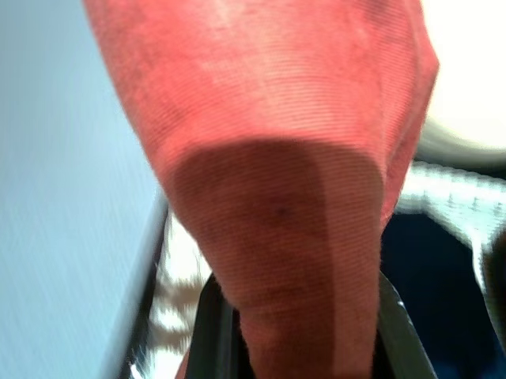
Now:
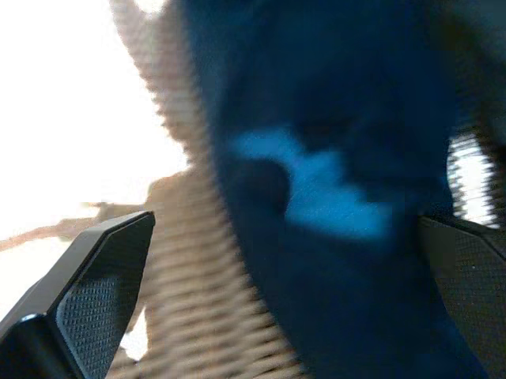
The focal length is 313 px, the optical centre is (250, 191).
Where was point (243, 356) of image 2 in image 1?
out of view
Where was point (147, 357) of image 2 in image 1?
out of view
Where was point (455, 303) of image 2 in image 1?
on the gripper
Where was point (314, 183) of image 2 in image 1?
out of view
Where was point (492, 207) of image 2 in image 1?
out of view
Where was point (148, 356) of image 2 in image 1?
out of view
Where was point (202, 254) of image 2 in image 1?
out of view
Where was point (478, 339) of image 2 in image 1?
on the gripper
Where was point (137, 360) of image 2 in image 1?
out of view
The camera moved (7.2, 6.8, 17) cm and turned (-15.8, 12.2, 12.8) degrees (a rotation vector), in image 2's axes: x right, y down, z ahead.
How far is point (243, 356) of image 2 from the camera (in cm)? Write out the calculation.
Match in image 1: out of view, so can't triangulate
Depth by eye ~ 11.7 cm
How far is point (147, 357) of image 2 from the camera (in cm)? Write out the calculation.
Match in image 1: out of view, so can't triangulate
Depth by eye ~ 10.8 cm
